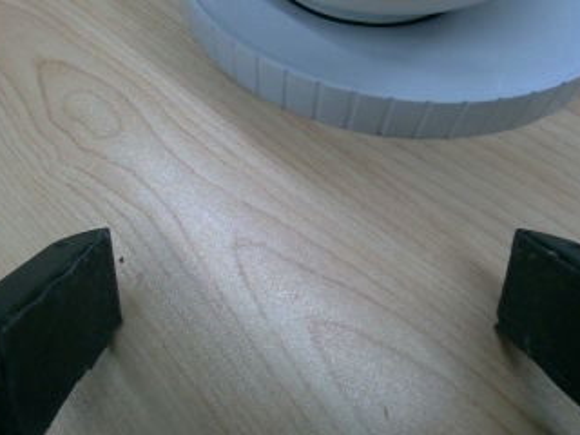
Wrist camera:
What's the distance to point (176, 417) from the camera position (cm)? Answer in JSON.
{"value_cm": 8.3}
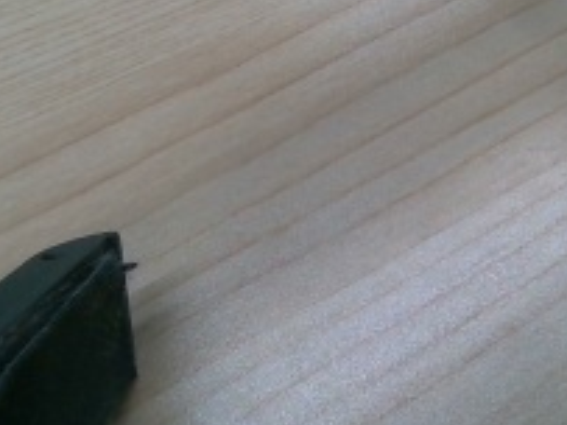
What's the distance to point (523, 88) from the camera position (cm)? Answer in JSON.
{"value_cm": 11.7}
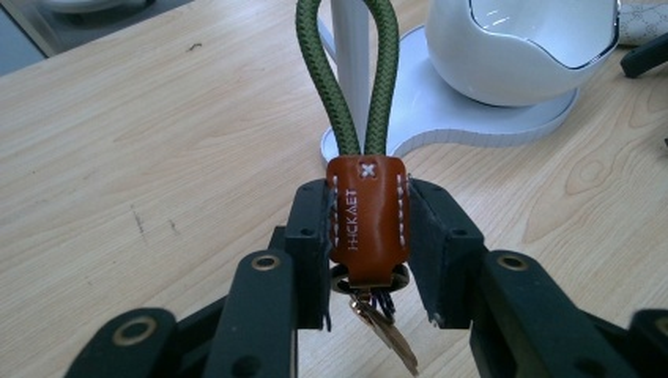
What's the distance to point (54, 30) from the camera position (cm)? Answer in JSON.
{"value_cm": 158.1}
